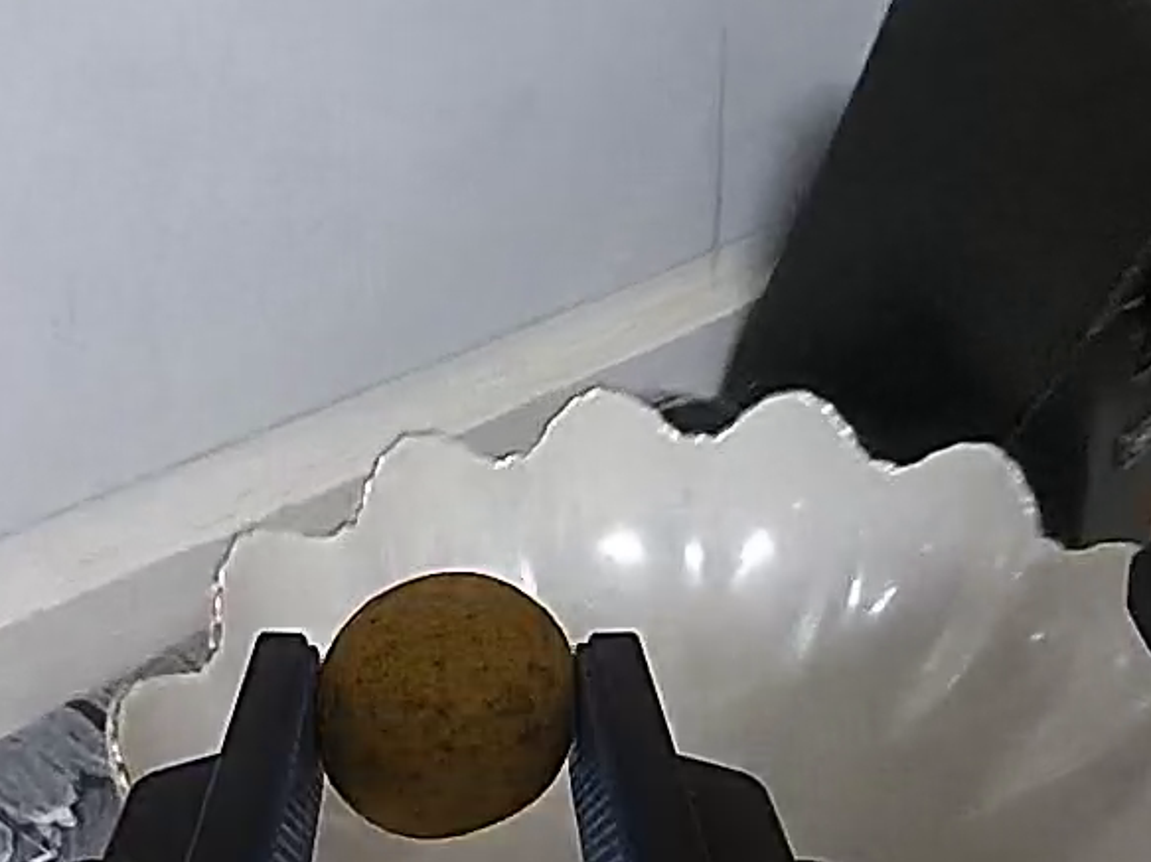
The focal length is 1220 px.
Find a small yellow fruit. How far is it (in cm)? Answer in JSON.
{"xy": [441, 695], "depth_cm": 10.9}
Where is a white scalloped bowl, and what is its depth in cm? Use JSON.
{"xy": [956, 722], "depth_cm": 31.8}
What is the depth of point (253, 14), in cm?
32.4
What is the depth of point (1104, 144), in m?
0.282
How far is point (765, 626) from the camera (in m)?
0.356
